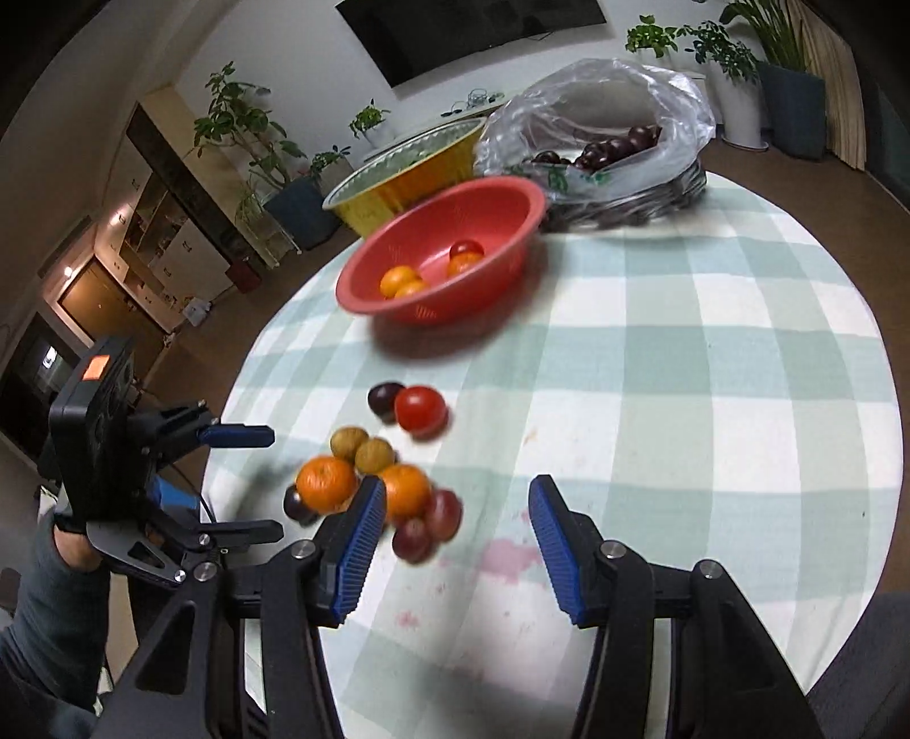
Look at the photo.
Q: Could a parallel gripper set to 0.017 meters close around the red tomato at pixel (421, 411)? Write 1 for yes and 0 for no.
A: 0
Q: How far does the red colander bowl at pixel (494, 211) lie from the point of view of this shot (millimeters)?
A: 309
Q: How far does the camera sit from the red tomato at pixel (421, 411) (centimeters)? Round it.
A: 21
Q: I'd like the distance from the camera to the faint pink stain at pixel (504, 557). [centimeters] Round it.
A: 16
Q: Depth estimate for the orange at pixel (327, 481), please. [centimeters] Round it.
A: 20
